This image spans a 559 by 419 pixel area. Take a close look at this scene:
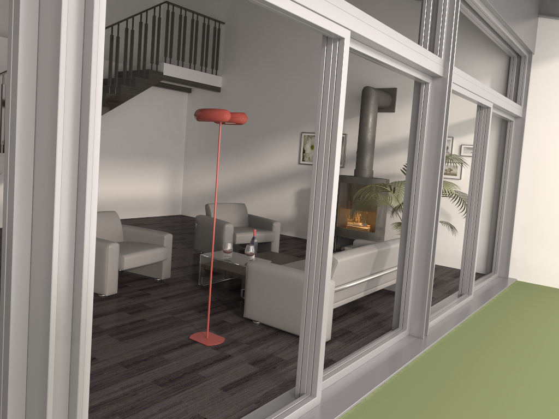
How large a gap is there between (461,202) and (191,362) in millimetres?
4873

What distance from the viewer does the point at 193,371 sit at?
10.6 ft

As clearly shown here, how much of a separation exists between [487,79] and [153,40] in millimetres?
5554

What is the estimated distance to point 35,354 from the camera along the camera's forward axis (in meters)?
1.50

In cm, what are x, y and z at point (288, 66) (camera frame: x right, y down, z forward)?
(17, -229, 894)

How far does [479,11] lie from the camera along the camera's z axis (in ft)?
15.5

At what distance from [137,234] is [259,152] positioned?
431 cm

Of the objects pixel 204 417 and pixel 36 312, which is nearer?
pixel 36 312

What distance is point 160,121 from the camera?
1009cm

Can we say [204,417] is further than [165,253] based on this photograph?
No

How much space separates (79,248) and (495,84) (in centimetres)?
663

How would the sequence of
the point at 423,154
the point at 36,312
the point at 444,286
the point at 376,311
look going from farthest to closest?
the point at 444,286 > the point at 376,311 > the point at 423,154 > the point at 36,312

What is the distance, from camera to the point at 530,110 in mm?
6526

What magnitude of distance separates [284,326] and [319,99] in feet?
6.76

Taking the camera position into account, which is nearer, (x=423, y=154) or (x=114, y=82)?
(x=423, y=154)

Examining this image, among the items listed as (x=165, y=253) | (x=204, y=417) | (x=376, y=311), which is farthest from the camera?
(x=165, y=253)

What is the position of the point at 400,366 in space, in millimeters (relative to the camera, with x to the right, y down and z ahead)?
(884, 1279, 3522)

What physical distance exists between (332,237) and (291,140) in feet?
20.4

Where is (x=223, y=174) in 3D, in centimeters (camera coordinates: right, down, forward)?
(-115, -34, 998)

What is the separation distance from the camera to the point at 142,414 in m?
2.69

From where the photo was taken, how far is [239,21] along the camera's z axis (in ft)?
31.6

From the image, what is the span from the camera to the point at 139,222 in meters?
9.25

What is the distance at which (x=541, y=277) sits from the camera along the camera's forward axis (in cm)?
648
